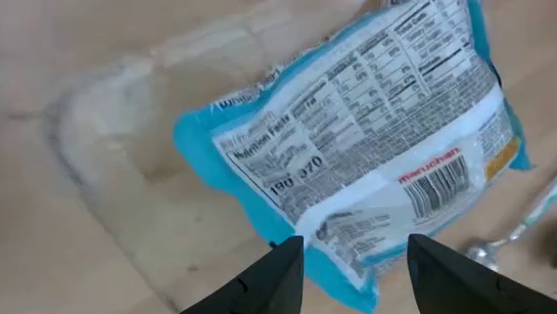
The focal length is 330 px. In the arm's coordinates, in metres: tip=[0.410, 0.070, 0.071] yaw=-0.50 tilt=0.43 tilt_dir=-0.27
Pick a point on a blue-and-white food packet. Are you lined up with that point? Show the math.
Blue-and-white food packet: at (371, 133)
Spot straight below the gripper: (316, 216)
Offset right in the picture: about 0.024 m
Offset up in the picture: about 0.034 m
Picture right, in the arm's axes = (cos(yaw), sin(yaw)) = (cos(-0.50), sin(-0.50)) = (0.878, -0.479)
Picture up, in the arm's axes = (-sin(yaw), cos(yaw)) = (0.479, 0.878)
Move = offset right * picture right + offset up * picture up = 0.024 * (0.878, -0.479) + 0.034 * (0.479, 0.878) = (0.037, 0.018) m
New position = tip + move = (0.410, 0.070) + (0.037, 0.018) = (0.447, 0.088) m
Distance to move = sqrt(0.037^2 + 0.018^2) = 0.041 m
Lined up (within 0.02 m)? 0.041 >= 0.02, so no
